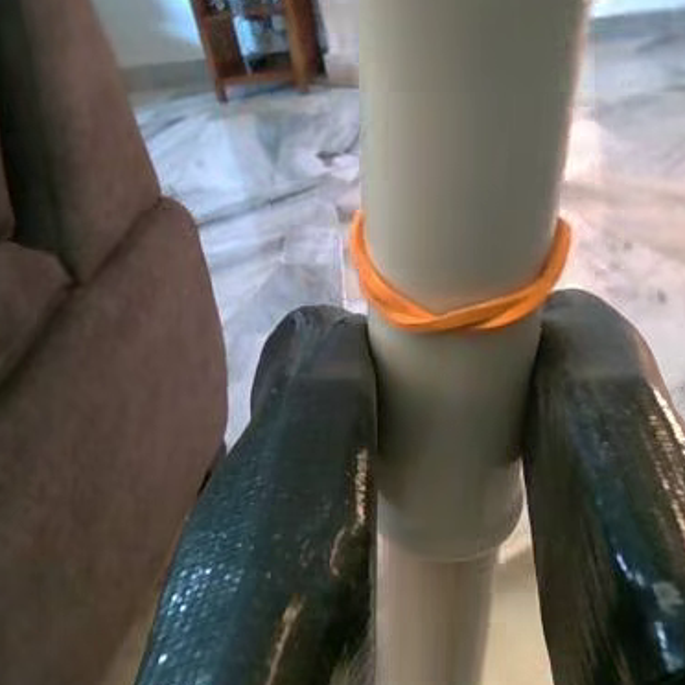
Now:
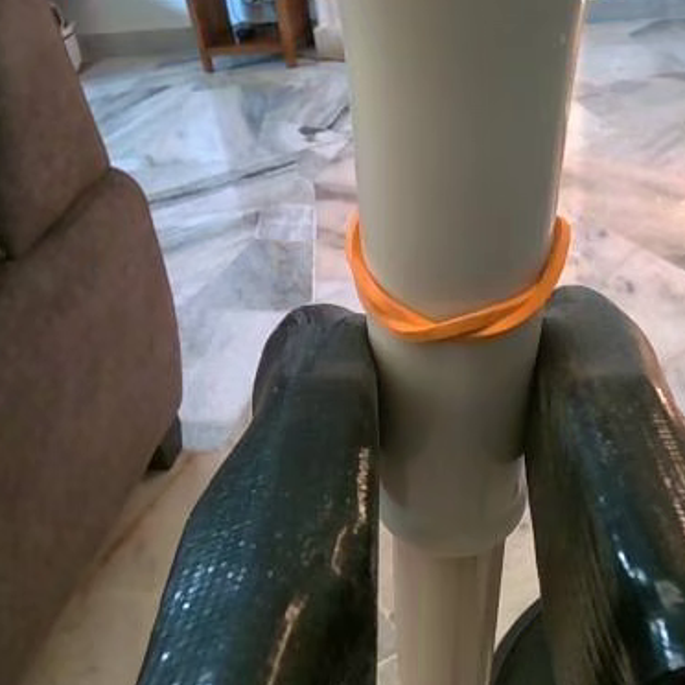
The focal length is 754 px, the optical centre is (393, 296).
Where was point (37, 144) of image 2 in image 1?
[97, 175]
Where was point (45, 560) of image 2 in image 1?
[114, 583]
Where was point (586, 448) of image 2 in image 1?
on the gripper
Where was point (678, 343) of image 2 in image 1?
out of view
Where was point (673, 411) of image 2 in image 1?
on the gripper
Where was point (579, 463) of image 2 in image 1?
on the gripper
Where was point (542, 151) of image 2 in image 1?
on the gripper
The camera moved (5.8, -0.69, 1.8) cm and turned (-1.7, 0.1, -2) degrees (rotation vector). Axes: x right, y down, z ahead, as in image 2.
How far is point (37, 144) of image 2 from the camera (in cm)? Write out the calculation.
In image 1: (97, 175)
Lens distortion: small
With the camera's turn undone = (97, 175) rotated by (1.7, -0.1, 2) degrees = (99, 141)
Disparity in x = 99 - 37 = 62 px
Pixels from centre = 99 - 393 = -294 px
Depth = (focal length · move right - pixels from centre · move ahead) / disparity = (754 · 5.8 - (-294) · 1.8) / 62 = (4373.2 - (-529.2)) / 62 = 4902.4 / 62 = 79.1 cm
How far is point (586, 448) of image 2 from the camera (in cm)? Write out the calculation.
In image 1: it moves with the camera, so can't triangulate
Depth by eye ≈ 7.1 cm
